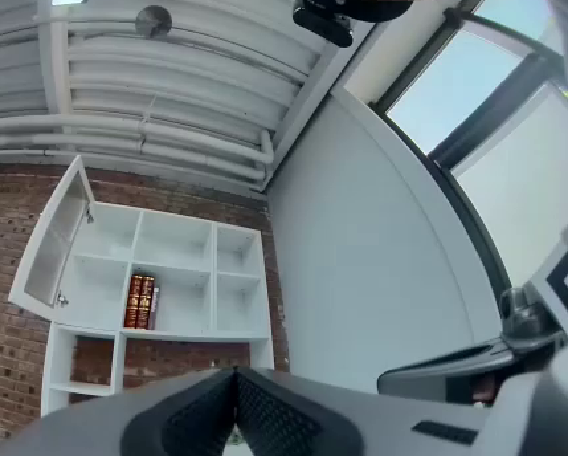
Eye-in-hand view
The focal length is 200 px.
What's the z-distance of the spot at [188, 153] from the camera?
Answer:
1.38 metres
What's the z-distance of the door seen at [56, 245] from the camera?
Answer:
0.44 metres
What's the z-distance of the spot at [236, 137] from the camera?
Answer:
1.75 metres
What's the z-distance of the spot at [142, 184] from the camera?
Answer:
1.35 metres
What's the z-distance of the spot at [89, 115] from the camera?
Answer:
0.92 metres
